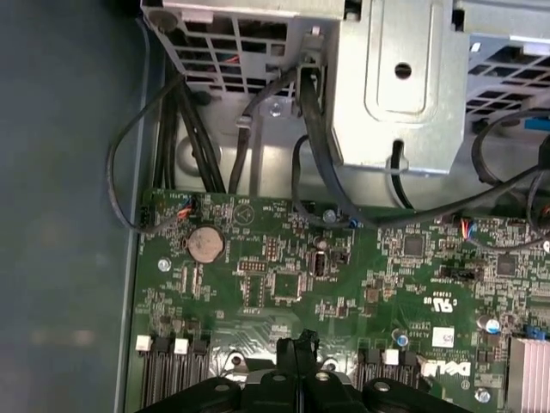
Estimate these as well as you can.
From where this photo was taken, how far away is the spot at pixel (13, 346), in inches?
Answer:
About 4.1 in.
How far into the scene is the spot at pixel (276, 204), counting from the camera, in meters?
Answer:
About 0.203 m.
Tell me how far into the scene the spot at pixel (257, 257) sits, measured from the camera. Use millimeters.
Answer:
About 202 mm.
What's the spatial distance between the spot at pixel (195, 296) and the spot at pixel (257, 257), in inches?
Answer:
About 1.7 in.
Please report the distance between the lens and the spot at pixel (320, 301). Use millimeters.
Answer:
About 202 mm.
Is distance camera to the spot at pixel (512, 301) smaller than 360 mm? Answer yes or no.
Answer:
Yes.
